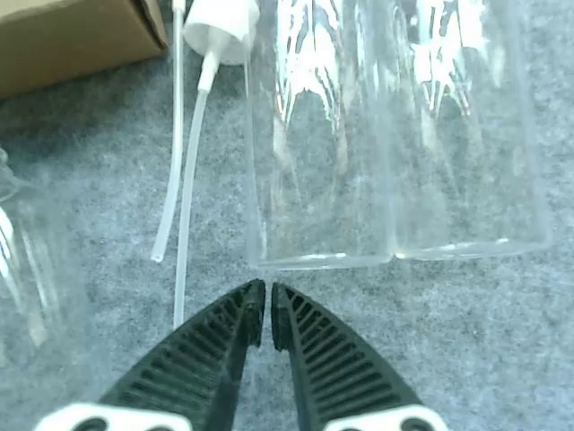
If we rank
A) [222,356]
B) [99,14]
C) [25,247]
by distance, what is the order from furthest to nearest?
[25,247]
[99,14]
[222,356]

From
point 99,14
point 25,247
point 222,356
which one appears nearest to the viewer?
point 222,356

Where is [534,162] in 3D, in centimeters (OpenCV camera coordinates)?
(8.3, -1.9, 14.2)

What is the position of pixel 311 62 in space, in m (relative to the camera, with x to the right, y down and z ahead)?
(0.005, -0.056, 0.148)

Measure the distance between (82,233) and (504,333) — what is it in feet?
0.482

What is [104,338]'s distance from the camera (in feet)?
0.445

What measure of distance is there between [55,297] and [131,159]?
0.054m

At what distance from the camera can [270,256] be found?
0.139m

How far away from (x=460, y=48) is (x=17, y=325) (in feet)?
0.600

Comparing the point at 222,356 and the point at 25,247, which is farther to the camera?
the point at 25,247

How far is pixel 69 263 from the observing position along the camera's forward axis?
14.0 cm

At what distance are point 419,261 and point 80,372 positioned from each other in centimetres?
11.9

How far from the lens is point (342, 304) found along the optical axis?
13.6cm

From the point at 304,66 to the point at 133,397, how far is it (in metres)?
0.118

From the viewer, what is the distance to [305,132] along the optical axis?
5.70 inches

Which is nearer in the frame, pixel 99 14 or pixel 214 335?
pixel 214 335

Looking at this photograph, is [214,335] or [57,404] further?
[57,404]

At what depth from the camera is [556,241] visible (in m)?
0.138

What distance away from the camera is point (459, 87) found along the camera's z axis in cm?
14.6

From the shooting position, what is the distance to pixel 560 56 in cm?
14.7

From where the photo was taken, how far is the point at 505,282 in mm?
136

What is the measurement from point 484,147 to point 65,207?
0.488 ft

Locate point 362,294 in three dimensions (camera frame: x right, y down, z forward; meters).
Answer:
(0.022, 0.026, 0.136)
